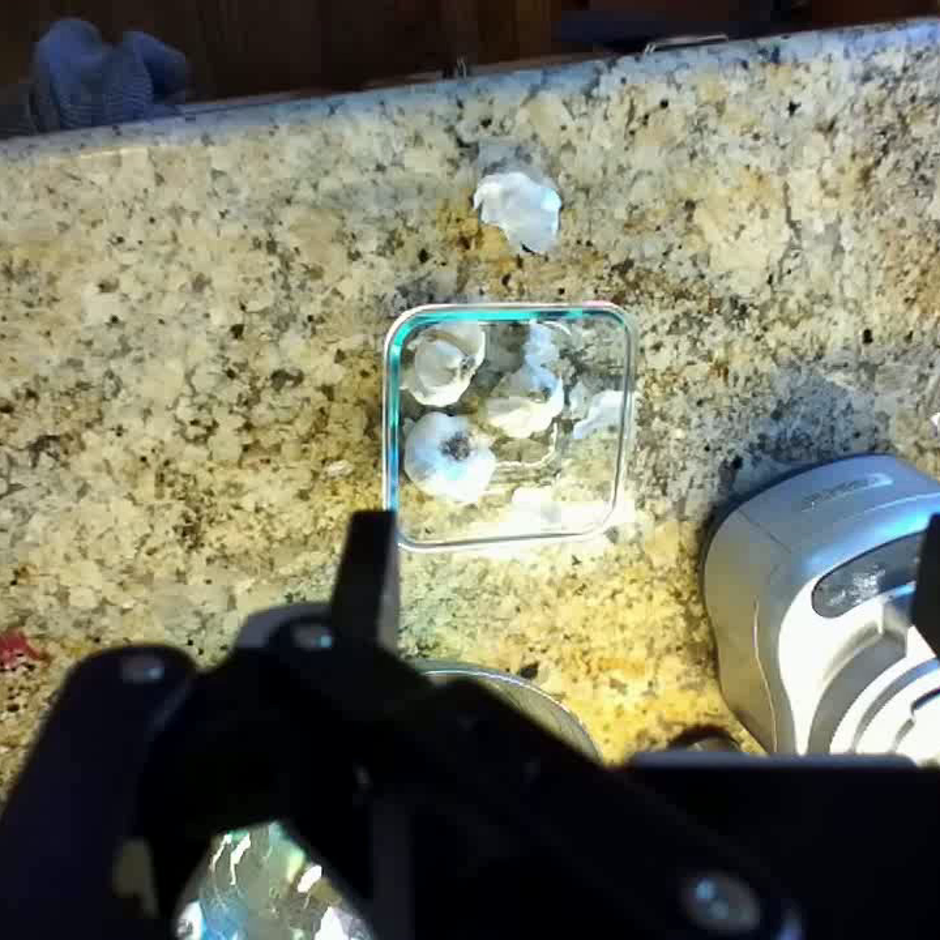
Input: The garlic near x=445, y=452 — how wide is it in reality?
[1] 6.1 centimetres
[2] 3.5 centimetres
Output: [1]
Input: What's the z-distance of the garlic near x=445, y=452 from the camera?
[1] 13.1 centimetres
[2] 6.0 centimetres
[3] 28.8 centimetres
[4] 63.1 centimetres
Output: [4]
